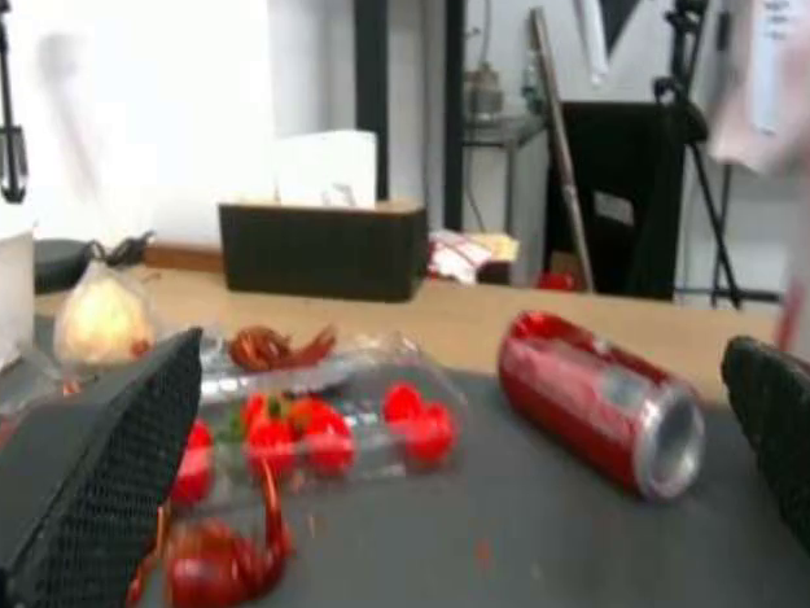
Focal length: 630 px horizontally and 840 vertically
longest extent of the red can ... 15 cm
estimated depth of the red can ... 38 cm
